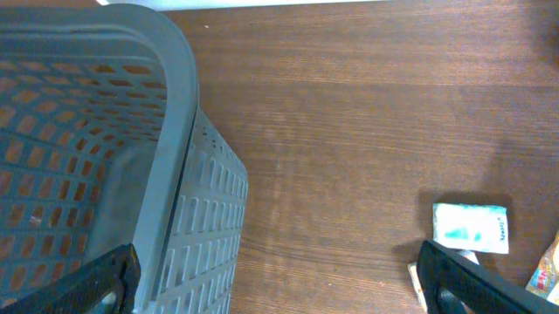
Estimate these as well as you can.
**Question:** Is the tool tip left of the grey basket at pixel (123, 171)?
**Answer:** No.

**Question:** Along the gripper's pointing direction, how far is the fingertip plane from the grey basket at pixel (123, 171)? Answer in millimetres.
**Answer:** 313

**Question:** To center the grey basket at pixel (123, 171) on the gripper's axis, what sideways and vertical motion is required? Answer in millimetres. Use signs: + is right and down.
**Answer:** -244, 141

